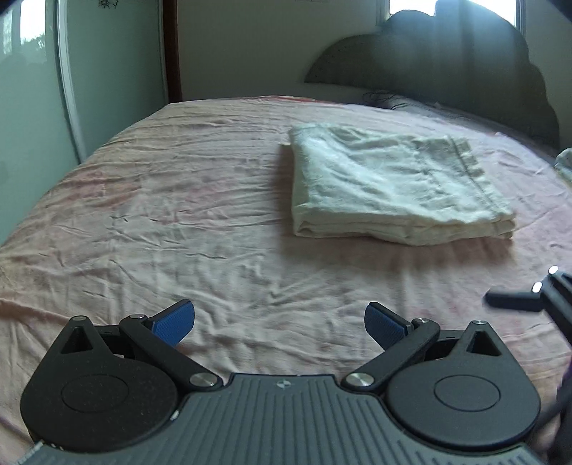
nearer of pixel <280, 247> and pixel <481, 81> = pixel <280, 247>
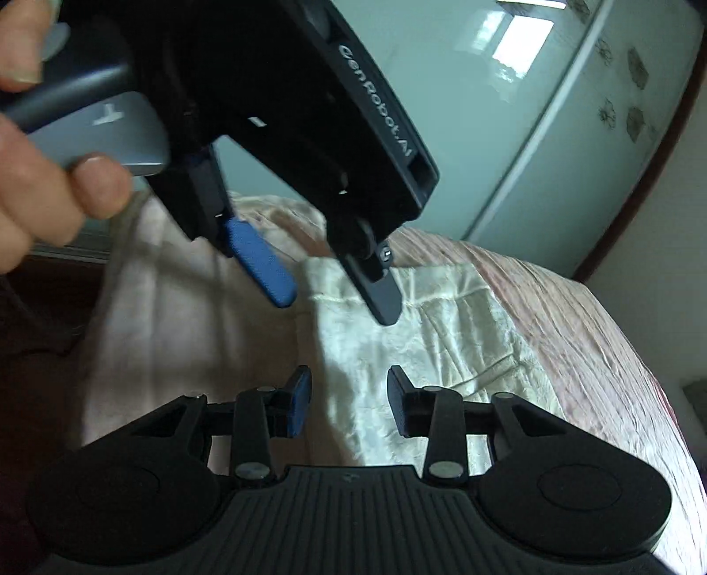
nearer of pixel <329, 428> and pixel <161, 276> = pixel <329, 428>
